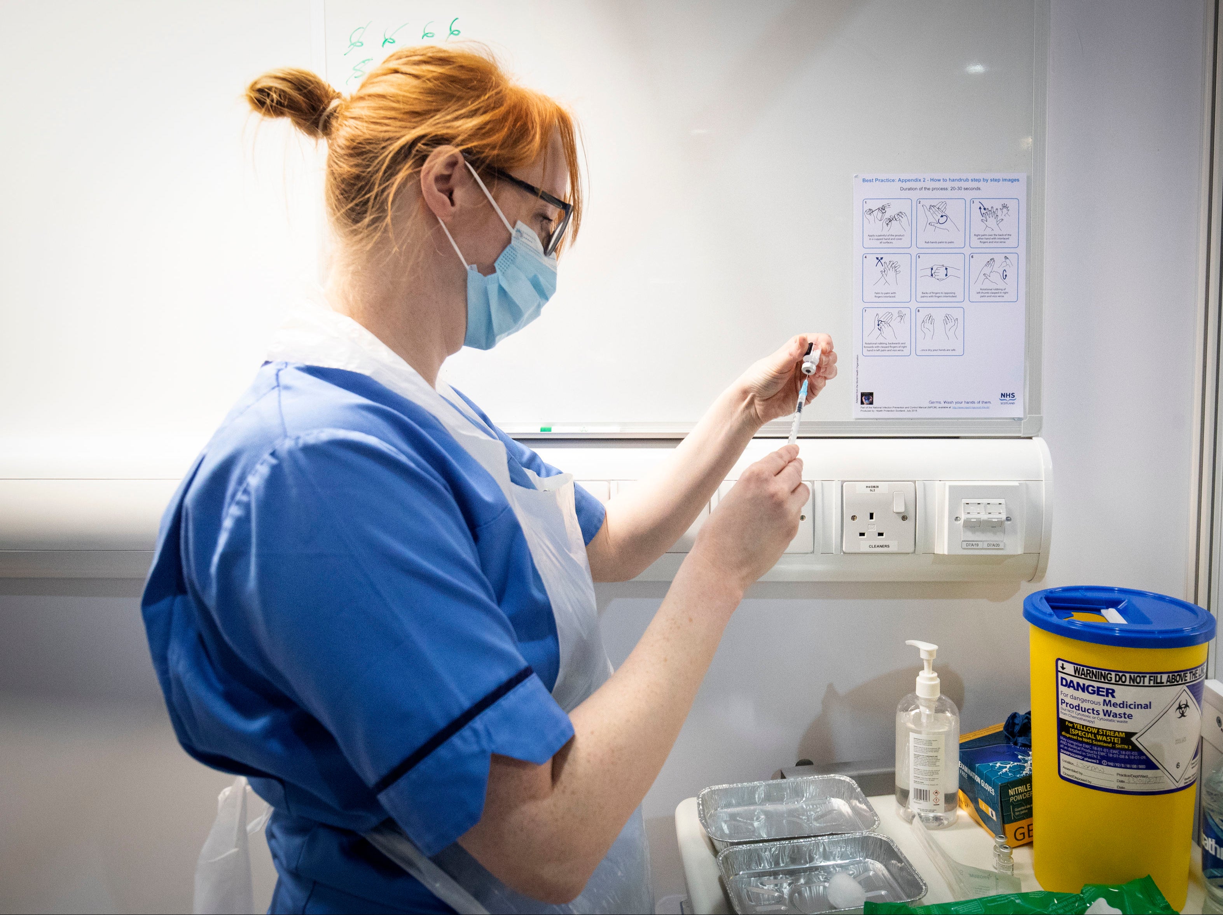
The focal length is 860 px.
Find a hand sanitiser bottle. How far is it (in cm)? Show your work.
Position in the image: (928, 749)
Edges: (926, 643), (928, 827)
Apparent size = √((928 − 926)² + (827 − 643)²) = 184 px
Physical size ≈ 20.4 cm
Distance from the camera = focal length × physical size ÷ apparent size = 860 × 20.4 ÷ 184 = 95.3 cm
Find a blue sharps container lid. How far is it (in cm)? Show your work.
Position in the image: (1119, 607)
Edges: (1024, 607), (1212, 626)
Apparent size = √((1212 − 1024)² + (626 − 607)²) = 189 px
Physical size ≈ 17.9 cm
Distance from the camera = focal length × physical size ÷ apparent size = 860 × 17.9 ÷ 189 = 81.4 cm
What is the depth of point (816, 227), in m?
1.07
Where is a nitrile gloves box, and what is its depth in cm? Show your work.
Position in the image: (997, 783)
Edges: (982, 730), (1014, 846)
Apparent size = √((1014 − 982)² + (846 − 730)²) = 120 px
Physical size ≈ 12.9 cm
Distance from the camera = focal length × physical size ÷ apparent size = 860 × 12.9 ÷ 120 = 92.5 cm
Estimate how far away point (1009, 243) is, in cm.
105.5
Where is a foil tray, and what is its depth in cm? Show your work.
Position in the image: (784, 810)
Edges: (698, 815), (870, 805)
Apparent size = √((870 − 698)² + (815 − 805)²) = 172 px
Physical size ≈ 19.9 cm
Distance from the camera = focal length × physical size ÷ apparent size = 860 × 19.9 ÷ 172 = 99.5 cm
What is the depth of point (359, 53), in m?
1.08
